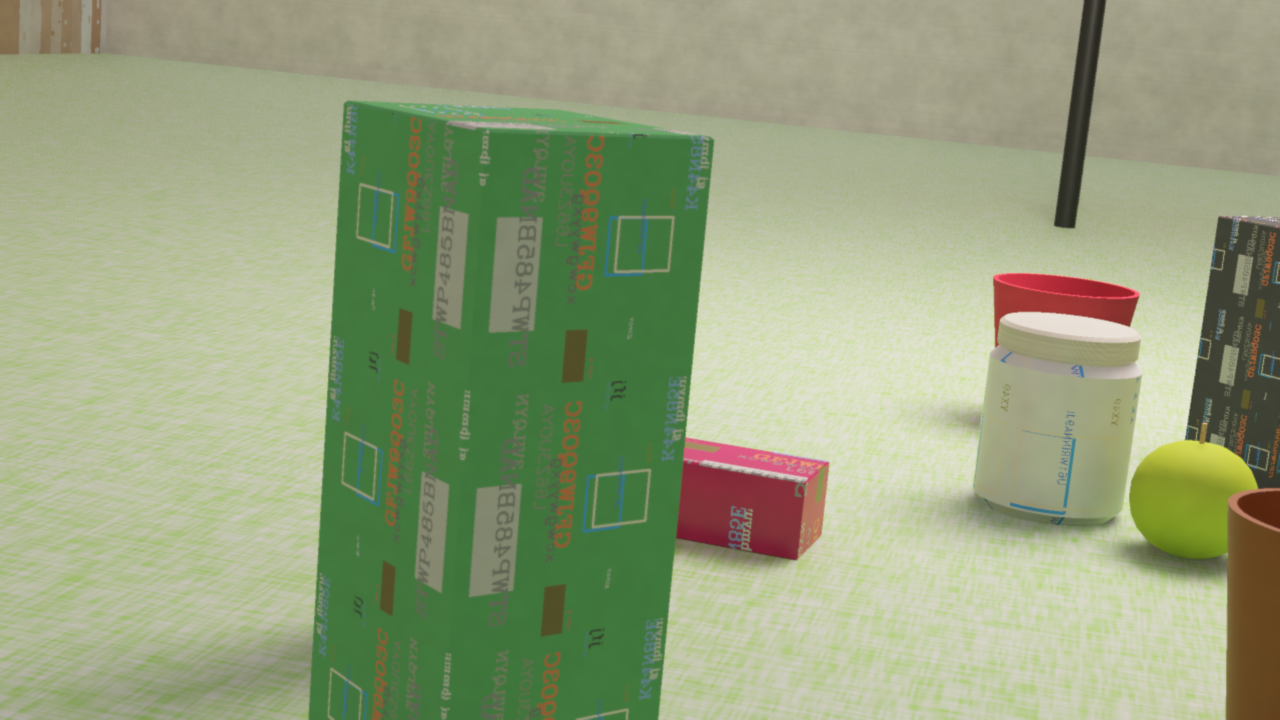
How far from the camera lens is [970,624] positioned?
772 mm

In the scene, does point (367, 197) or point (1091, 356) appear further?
point (1091, 356)

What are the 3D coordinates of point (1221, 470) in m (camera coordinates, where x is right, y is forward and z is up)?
(0.278, 0.878, -0.053)

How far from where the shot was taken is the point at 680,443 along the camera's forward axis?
1.601ft

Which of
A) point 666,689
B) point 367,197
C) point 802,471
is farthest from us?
point 802,471

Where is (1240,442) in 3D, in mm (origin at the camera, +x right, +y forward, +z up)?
(349, 1067, -48)

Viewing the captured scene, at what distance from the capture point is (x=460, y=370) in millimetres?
445

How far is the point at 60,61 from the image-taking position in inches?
157.11

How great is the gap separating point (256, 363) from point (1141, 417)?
1.916 feet

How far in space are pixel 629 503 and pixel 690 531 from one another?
0.375 meters

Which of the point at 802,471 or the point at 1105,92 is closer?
the point at 802,471

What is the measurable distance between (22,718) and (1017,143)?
3.589 m

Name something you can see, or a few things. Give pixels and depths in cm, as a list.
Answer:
- jar [1058,419]: 92.5 cm

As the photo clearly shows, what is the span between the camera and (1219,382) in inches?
42.49

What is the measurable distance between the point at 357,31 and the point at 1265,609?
12.731 feet

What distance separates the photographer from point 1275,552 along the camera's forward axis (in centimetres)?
61.6

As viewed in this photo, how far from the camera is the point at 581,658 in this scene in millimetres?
483

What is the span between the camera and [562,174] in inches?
17.59
